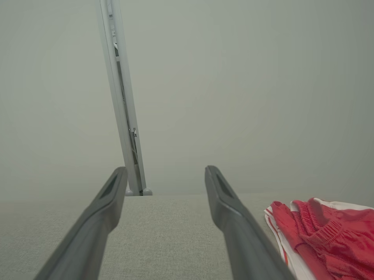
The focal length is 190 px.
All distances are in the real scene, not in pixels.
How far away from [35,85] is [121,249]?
716mm

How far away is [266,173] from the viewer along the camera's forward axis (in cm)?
73.7

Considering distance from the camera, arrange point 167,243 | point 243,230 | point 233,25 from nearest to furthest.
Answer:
point 243,230
point 167,243
point 233,25

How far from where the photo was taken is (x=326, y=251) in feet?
0.768

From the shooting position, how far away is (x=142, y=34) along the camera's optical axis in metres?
0.641

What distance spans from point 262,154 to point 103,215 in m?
0.715

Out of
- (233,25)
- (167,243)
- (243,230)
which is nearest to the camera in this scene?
(243,230)

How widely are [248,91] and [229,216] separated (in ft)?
2.135

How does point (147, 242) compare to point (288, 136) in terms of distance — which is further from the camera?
point (288, 136)

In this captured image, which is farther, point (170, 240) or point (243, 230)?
point (170, 240)

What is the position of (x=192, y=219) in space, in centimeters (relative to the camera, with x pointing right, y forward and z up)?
(1.1, 36.7, -15.6)

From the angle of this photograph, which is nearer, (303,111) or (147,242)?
(147,242)

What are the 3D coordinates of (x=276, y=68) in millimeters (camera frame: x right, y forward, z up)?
(278, 655, 222)

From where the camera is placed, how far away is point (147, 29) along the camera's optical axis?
63.7cm

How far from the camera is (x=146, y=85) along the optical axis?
0.680 metres

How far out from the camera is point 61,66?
657 mm

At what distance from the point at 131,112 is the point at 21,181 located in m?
0.621

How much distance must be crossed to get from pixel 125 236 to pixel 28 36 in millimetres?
775

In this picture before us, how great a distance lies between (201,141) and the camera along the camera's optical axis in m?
0.719

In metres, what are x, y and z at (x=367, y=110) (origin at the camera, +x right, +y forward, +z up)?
(0.577, 0.672, 0.094)

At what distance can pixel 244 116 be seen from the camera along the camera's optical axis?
27.31 inches

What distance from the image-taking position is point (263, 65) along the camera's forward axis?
0.654 m
